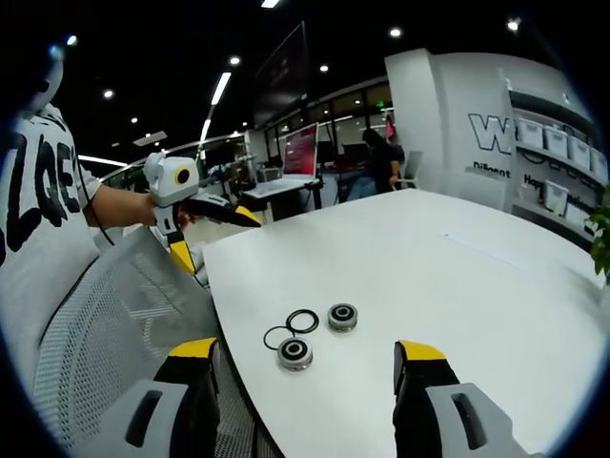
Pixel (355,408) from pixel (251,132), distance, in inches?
They're about 195.0 inches apart.
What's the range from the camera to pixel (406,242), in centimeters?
It's 47.3 centimeters away.
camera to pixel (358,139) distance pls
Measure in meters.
3.042 meters.
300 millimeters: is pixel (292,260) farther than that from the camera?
Yes.
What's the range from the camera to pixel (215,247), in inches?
Looks like 22.3 inches.
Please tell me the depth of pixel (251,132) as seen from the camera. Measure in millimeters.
The camera is 4049 millimeters from pixel (251,132).
